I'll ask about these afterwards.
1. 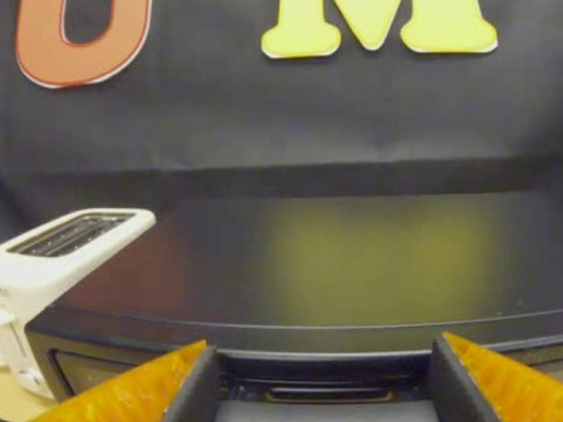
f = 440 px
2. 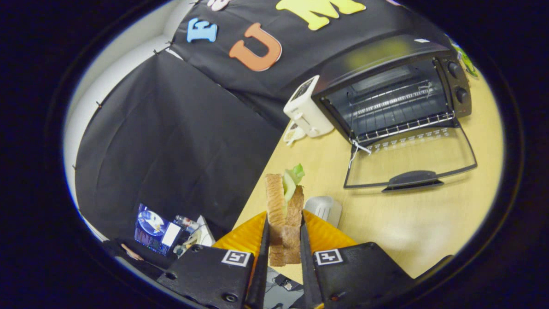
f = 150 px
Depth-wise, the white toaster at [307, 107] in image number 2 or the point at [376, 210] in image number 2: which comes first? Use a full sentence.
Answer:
From the camera's viewpoint, the closer of the white toaster at [307, 107] in image number 2 and the point at [376, 210] in image number 2 is the point at [376, 210] in image number 2.
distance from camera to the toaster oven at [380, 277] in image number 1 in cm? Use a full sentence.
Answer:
From where the picture was taken, the toaster oven at [380, 277] in image number 1 is about 20.1 centimeters away.
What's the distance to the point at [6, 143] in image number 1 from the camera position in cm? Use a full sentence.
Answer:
The point at [6, 143] in image number 1 sits 66.2 centimeters from the camera.
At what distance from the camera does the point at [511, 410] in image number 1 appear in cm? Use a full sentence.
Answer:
The point at [511, 410] in image number 1 lies at roughly 8.9 centimeters from the camera.
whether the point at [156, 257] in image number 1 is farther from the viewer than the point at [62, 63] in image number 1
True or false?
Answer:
false
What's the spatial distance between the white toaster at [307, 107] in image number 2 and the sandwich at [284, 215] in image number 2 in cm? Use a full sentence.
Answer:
Measured in 3D, the distance from the white toaster at [307, 107] in image number 2 to the sandwich at [284, 215] in image number 2 is 37.0 centimeters.
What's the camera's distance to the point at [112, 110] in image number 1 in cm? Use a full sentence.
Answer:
The z-distance from the camera to the point at [112, 110] in image number 1 is 62.2 centimeters.
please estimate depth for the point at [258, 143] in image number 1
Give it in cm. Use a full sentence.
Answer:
The point at [258, 143] in image number 1 appears at a camera distance of 59.5 centimeters.
